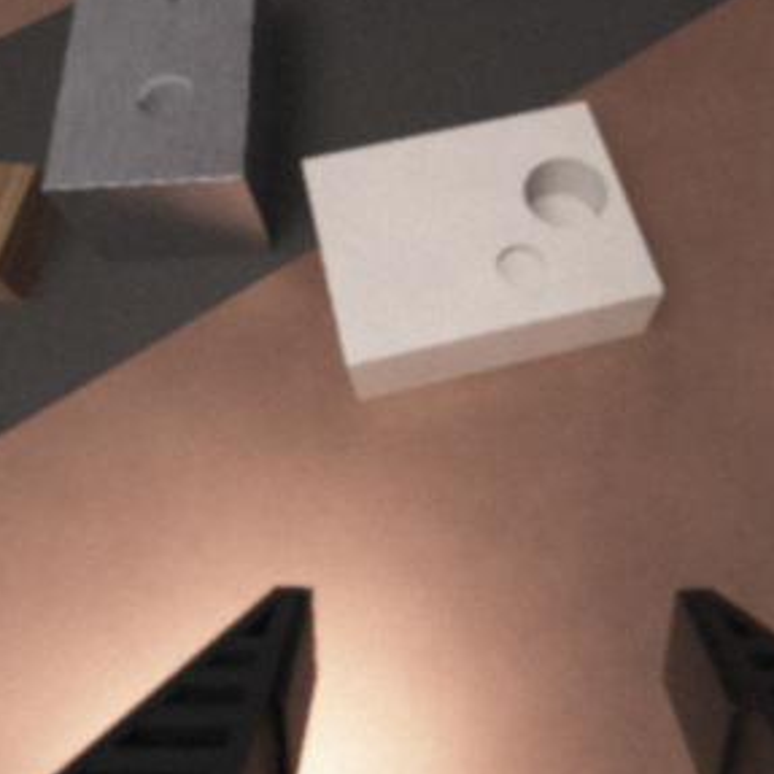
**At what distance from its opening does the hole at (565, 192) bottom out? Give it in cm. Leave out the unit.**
2.6

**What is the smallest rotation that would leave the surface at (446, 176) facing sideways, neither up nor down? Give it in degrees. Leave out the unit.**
90

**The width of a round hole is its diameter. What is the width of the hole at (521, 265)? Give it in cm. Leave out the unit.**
2.0

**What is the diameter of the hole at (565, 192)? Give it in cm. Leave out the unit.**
3.5

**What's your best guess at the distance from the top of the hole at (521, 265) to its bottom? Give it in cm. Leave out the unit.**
0.6

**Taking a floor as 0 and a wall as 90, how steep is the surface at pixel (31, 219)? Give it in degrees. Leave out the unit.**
89

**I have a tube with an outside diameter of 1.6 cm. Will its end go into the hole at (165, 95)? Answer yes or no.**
yes

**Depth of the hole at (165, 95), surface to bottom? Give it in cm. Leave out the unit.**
0.5

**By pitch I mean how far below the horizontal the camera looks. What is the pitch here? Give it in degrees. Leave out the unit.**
68

